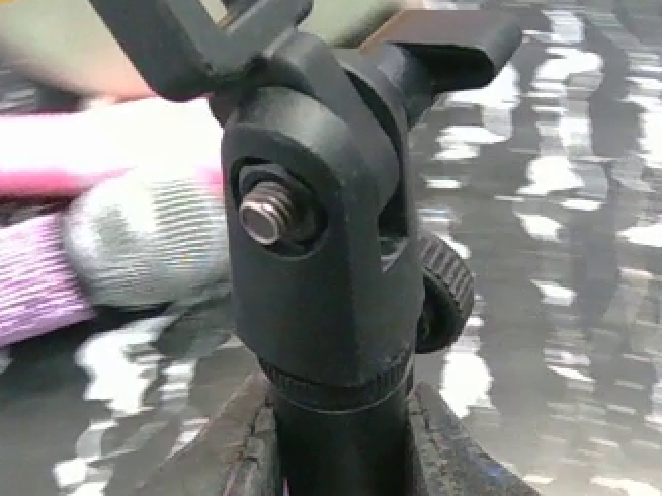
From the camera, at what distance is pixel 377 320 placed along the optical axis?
0.100m

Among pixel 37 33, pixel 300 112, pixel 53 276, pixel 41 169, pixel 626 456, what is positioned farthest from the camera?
pixel 41 169

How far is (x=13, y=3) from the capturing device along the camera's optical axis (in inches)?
12.52

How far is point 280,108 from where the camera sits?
0.291 ft

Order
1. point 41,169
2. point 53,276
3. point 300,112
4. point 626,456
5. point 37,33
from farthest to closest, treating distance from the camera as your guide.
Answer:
point 41,169, point 37,33, point 53,276, point 626,456, point 300,112

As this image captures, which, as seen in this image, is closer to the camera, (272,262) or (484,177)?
(272,262)

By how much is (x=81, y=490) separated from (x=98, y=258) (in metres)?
0.079

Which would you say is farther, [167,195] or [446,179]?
[446,179]

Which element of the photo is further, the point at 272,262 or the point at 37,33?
the point at 37,33

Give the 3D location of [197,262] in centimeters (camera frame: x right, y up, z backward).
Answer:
(-4.7, -0.5, -31.4)

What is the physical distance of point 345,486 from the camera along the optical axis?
118mm

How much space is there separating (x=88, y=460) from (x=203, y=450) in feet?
0.677

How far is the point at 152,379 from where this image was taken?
0.316 metres

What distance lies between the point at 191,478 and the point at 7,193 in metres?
0.309

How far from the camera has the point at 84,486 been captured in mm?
290

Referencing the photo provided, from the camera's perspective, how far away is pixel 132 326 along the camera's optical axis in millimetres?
333

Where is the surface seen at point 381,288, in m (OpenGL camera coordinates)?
(0.006, -0.005, -0.098)

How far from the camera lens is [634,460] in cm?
27.3

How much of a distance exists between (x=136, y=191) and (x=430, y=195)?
0.396 ft

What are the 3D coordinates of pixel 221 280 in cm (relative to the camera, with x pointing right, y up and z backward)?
(-4.2, -1.3, -34.2)

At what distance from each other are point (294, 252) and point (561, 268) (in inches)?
9.92

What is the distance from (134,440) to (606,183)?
0.210 m

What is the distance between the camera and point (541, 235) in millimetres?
340
